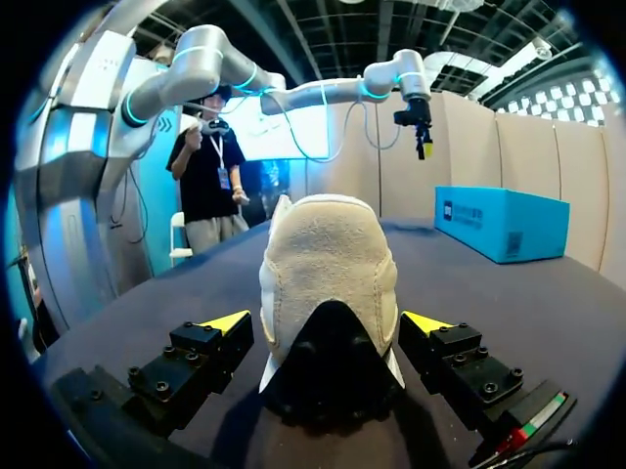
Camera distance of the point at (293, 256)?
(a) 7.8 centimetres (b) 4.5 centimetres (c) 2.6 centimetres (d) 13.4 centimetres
a
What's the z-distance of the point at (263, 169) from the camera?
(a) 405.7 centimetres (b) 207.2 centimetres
b
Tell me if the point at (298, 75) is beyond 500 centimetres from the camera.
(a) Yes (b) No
b
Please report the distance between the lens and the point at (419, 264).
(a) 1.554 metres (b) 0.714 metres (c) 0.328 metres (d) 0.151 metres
c
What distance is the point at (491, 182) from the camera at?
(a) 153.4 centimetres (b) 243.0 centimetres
a
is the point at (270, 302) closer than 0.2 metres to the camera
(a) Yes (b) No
a
